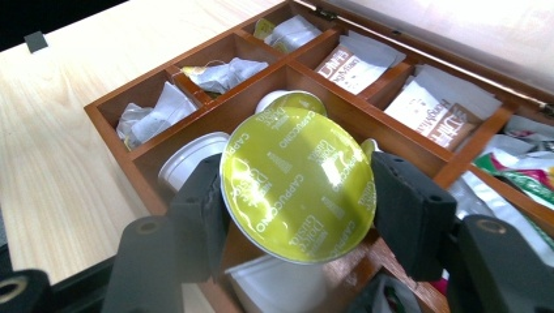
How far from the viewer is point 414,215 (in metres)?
0.073

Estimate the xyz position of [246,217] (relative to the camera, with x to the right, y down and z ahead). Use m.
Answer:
(-0.008, 0.017, 0.078)

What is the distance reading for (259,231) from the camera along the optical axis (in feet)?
0.252

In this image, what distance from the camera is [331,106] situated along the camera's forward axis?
0.187 metres

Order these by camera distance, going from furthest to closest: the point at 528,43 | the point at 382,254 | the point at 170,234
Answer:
the point at 528,43 → the point at 382,254 → the point at 170,234

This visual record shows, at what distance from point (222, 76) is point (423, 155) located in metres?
0.137

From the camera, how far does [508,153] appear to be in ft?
0.511

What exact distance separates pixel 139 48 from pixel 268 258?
0.991 feet

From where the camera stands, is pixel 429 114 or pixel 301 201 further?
pixel 429 114

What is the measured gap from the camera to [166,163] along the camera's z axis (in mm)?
160

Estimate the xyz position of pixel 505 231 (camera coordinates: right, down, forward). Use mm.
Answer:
(50, 16, 61)

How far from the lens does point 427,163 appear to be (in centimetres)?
14.9

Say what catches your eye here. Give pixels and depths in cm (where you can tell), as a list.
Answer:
- capsule [297,181]: 8.3 cm
- white cup [190,162]
- box [118,123]: 20.5 cm

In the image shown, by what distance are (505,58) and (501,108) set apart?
0.029 meters

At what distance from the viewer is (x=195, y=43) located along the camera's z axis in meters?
0.318

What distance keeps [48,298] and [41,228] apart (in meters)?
0.193

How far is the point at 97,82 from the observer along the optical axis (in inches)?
11.50

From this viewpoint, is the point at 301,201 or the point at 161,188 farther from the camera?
the point at 161,188
